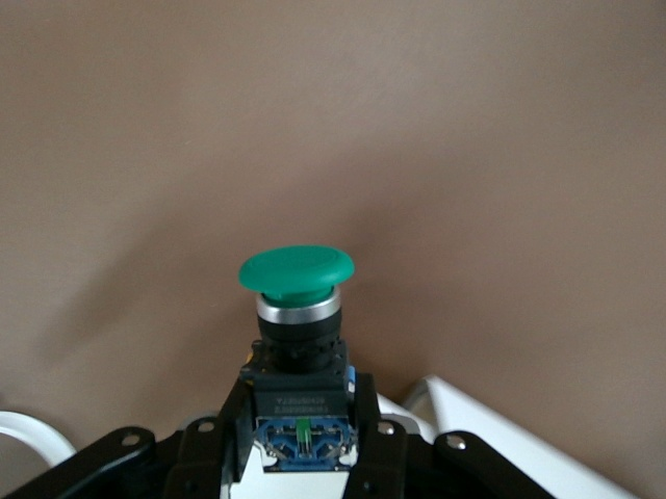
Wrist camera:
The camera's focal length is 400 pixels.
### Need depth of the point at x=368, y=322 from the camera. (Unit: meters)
0.418 meters.

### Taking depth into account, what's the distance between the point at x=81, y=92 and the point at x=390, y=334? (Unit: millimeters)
378 millimeters.

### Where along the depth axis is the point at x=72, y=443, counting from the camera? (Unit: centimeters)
48.9 centimeters.

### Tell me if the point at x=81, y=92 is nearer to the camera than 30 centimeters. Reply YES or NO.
NO.

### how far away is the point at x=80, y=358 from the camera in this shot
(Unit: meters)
0.454 meters.

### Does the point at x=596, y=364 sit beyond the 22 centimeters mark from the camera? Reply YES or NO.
YES.

